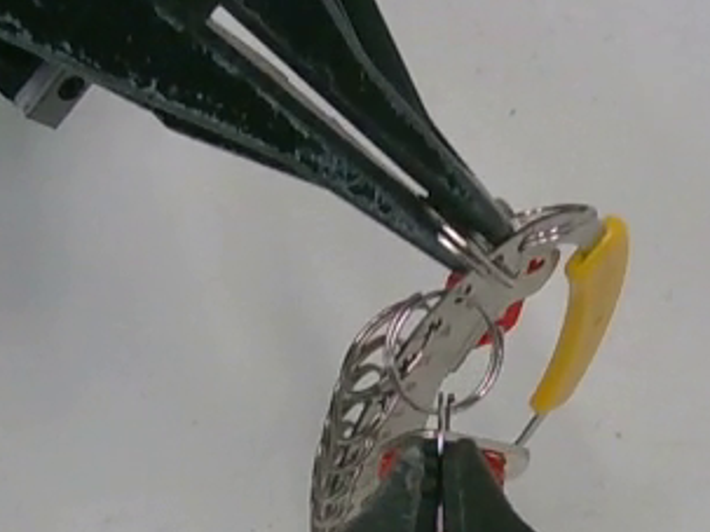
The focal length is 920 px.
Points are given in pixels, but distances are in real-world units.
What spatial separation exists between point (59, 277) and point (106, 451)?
0.300 ft

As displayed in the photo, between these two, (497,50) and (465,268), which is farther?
(497,50)

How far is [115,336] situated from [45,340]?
2.9 centimetres

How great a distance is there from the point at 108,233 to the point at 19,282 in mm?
45

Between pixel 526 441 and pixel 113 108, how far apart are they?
271 mm

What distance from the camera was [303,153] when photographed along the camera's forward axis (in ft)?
0.48

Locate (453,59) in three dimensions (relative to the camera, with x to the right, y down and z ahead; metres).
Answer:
(0.056, -0.114, 0.516)

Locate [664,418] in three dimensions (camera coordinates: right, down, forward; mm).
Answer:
(134, 66, 380)

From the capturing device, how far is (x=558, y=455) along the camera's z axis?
0.37 meters

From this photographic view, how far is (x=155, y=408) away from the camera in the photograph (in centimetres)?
38.1

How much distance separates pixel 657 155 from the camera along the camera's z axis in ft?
1.56

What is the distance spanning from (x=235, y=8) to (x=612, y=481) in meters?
0.28

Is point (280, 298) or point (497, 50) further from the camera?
point (497, 50)

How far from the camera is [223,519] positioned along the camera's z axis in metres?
0.35

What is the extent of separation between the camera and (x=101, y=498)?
1.173 ft

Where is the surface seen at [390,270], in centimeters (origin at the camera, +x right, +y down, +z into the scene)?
(1.7, 0.3, 42.6)

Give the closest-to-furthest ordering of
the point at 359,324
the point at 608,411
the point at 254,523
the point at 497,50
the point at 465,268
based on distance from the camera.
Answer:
1. the point at 465,268
2. the point at 254,523
3. the point at 608,411
4. the point at 359,324
5. the point at 497,50

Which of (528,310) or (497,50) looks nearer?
(528,310)

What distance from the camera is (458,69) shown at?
0.51m

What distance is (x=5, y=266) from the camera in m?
0.42

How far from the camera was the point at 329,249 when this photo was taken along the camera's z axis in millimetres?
434

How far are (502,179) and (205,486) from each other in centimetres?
21.3

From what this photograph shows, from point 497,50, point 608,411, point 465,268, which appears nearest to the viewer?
point 465,268
